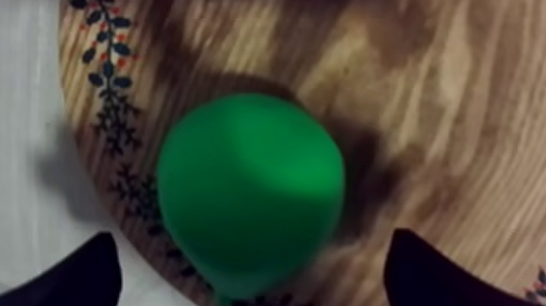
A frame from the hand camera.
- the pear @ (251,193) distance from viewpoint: 13 cm.
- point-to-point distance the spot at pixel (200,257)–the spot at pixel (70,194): 9 cm.
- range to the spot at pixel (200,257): 14 cm.
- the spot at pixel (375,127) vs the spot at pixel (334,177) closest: The spot at pixel (334,177).
